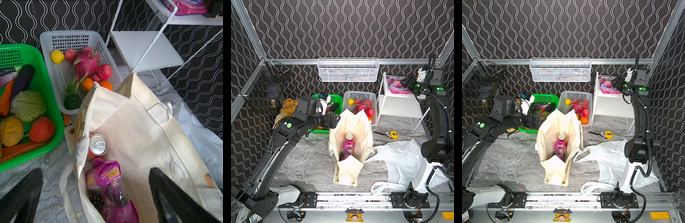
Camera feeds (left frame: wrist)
[INFO] width (the round red vegetable located at <41, 128>) (centimeters): 6.1
[INFO] closest between the purple packet located at <106, 179> and the round red vegetable located at <41, 128>: purple packet
[INFO] sensor-to-cream tote located at <134, 125> distance (centimeters): 30.3
[INFO] sensor-to-red can located at <97, 144> distance (centimeters): 34.6
